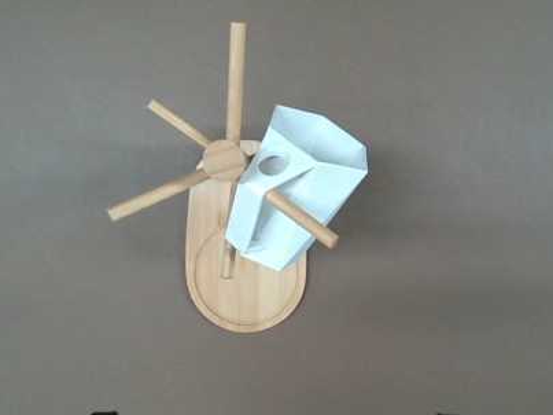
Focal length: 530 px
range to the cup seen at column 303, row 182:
36cm
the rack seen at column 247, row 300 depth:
62cm
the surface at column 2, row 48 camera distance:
61cm
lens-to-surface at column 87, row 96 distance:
62cm
